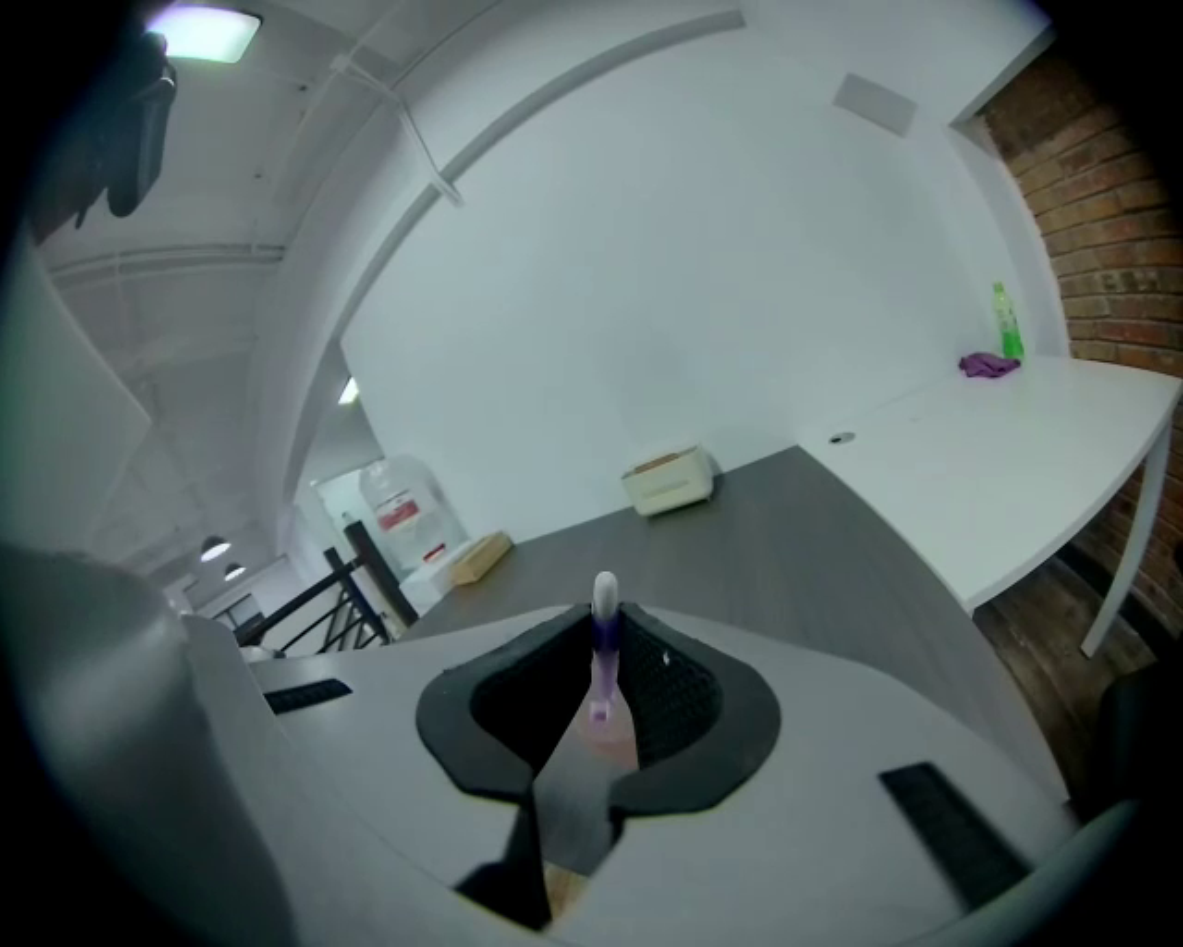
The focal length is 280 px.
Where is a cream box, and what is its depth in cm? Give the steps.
Pixel: (668, 481)
Edges: (627, 495), (714, 468)
Size in pixels = sqrt((714 - 627)^2 + (495 - 468)^2) = 91 px
True size ≈ 19.4 cm
Distance = focal length * true size / size in pixels = 280 * 19.4 / 91 = 59.7 cm
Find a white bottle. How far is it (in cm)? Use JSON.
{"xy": [398, 511], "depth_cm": 80.5}
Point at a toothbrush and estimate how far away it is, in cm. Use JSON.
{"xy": [601, 651], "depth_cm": 9.8}
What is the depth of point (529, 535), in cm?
91.3
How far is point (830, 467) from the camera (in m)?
0.426
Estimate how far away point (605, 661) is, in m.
0.099
